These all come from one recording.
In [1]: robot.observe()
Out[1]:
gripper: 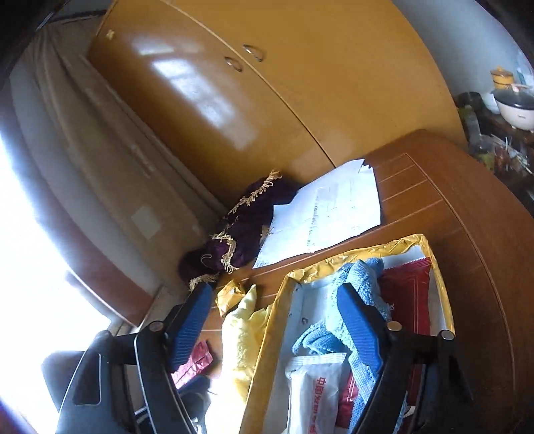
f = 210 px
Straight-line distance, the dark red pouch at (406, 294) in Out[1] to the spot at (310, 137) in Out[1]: 47.0 cm.
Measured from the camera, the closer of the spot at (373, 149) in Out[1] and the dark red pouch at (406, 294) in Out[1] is the dark red pouch at (406, 294) in Out[1].
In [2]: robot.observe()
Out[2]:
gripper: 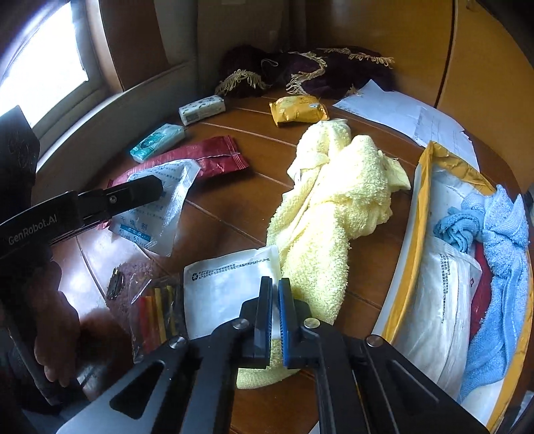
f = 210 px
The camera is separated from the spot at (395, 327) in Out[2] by 7.8 cm.
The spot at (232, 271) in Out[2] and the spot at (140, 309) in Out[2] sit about 7.1 cm from each other.
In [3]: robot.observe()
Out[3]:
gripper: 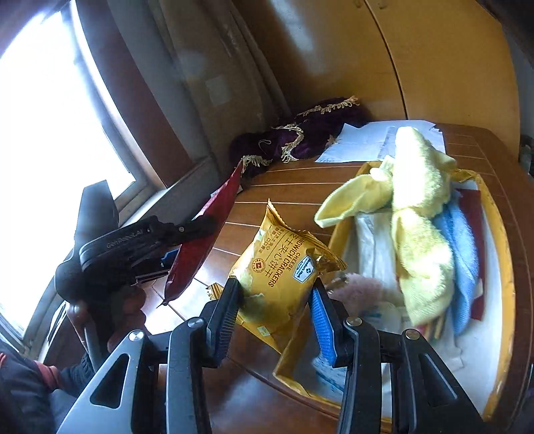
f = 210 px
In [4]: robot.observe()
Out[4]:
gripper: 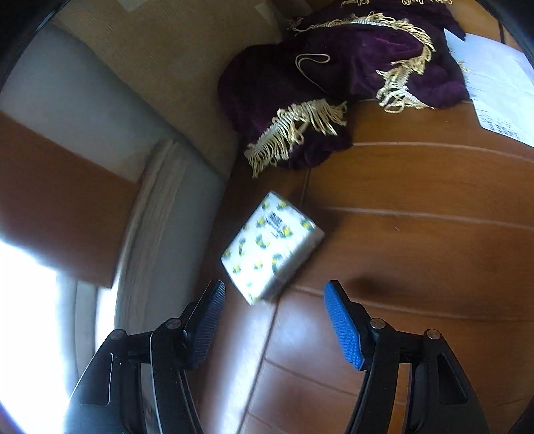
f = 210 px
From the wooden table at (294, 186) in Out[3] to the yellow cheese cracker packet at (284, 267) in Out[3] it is 31.6 cm.
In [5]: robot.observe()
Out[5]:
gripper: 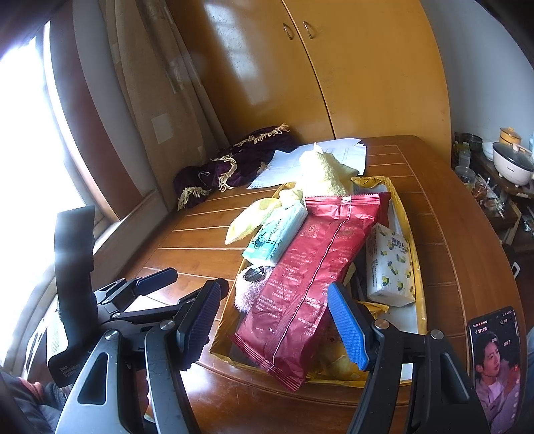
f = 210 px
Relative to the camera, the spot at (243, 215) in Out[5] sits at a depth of 26.5 cm.
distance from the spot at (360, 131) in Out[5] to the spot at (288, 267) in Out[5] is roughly 59.3 cm
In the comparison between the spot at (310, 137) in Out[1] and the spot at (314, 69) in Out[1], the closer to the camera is the spot at (314, 69) in Out[1].
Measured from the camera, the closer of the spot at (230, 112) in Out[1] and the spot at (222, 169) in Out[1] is the spot at (230, 112) in Out[1].
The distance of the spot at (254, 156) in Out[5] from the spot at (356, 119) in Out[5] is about 35.0 cm.
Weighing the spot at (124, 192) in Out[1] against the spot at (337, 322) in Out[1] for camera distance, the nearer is the spot at (337, 322) in Out[1].
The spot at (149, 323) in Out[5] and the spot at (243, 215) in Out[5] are 18.4 cm apart.
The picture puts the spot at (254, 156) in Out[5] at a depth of 58.9 cm.
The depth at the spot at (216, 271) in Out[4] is 20.4 cm.
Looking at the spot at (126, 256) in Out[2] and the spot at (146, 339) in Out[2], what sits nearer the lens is the spot at (146, 339) in Out[2].
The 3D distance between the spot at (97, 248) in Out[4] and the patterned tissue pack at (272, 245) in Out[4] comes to 15.2 cm.
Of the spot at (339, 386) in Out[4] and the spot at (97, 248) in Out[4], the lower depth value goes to the spot at (339, 386) in Out[4].
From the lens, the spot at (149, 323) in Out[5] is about 10.3 cm away.
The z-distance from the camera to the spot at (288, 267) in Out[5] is 18.2 cm.
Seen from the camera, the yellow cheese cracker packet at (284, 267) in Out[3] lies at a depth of 10.5 cm.
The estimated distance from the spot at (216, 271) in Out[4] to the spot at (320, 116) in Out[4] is 17.5 cm.
